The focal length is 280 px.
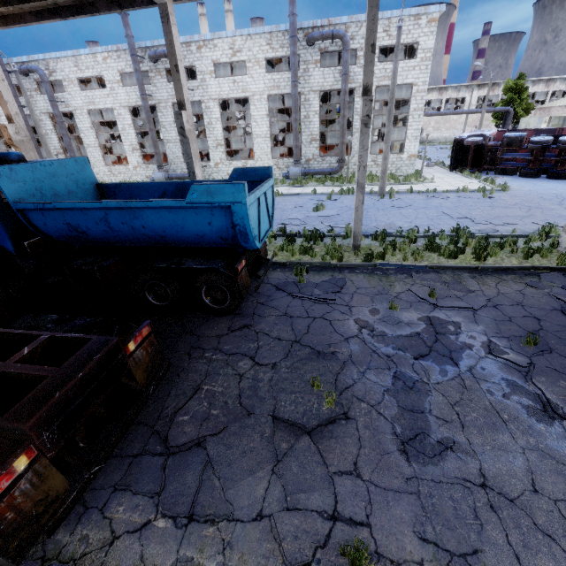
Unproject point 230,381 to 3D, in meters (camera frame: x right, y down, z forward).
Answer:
(-1.00, 1.87, 5.37)

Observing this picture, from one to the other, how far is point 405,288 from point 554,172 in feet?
70.5

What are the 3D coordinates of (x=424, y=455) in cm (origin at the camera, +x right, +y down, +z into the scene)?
(201, 243, 400)

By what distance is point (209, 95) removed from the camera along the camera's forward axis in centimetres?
2523

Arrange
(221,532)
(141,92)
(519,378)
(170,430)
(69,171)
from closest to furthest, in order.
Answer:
1. (221,532)
2. (170,430)
3. (519,378)
4. (69,171)
5. (141,92)

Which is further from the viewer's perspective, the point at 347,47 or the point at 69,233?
the point at 347,47

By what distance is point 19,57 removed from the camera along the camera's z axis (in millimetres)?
26109

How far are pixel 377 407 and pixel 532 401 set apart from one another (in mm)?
2552

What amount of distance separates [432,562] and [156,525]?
124 inches

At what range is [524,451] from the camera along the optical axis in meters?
3.97

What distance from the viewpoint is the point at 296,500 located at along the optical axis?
3.59 meters

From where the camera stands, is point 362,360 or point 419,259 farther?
point 419,259

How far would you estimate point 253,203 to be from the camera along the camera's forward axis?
6.28 m

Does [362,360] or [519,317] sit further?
[519,317]

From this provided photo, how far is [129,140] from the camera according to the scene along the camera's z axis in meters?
28.2

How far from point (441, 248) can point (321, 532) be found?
9423 millimetres

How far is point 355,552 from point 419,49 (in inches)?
1150

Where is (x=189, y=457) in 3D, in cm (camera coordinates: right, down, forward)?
(-135, 253, 410)

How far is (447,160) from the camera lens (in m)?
33.4

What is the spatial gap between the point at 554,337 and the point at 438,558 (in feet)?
17.5

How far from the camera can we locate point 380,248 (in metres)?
10.8

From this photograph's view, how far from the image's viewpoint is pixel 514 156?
72.0 feet

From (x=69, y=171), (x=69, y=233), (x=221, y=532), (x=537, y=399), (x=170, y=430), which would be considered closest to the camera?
(x=221, y=532)
